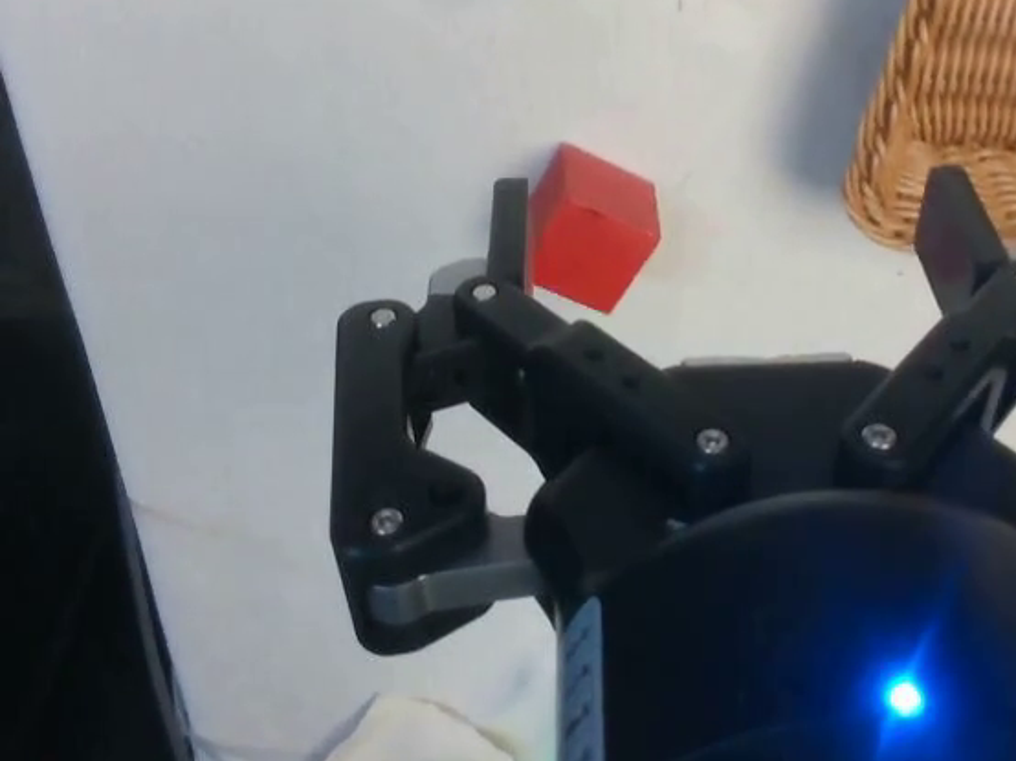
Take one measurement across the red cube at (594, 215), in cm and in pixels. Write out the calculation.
Real size: about 6.6 cm
Edge pixels: (558, 294), (617, 168)
Apparent size = sqrt((617 - 558)^2 + (294 - 168)^2) = 139 px
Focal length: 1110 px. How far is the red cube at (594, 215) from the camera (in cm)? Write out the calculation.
Distance from the camera = focal length * real size / apparent size = 1110 * 6.6 / 139 = 52.7 cm
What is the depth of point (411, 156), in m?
0.526
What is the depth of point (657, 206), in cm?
54.6
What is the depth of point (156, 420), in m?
0.627
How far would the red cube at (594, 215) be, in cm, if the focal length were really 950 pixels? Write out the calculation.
Distance from the camera = focal length * real size / apparent size = 950 * 6.6 / 139 = 45.1 cm
